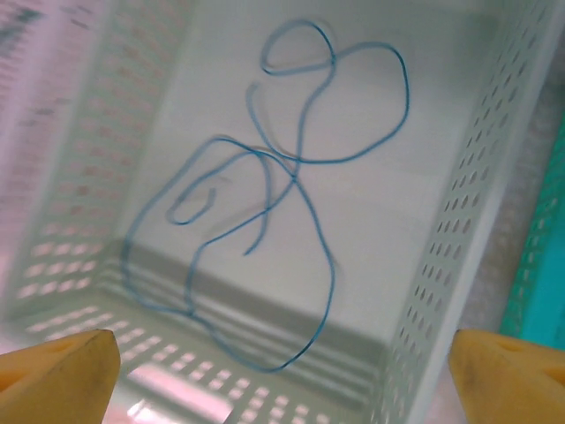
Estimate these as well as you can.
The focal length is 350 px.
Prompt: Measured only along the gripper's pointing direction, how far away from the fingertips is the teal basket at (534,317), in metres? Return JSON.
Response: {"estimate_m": 0.041}

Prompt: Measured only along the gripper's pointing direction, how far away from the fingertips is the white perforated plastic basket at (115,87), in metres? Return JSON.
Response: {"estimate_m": 0.188}

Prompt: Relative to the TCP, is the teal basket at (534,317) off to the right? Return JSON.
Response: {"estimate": true}

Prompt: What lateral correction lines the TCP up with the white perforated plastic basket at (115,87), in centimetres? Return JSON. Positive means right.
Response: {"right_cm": -11.7}

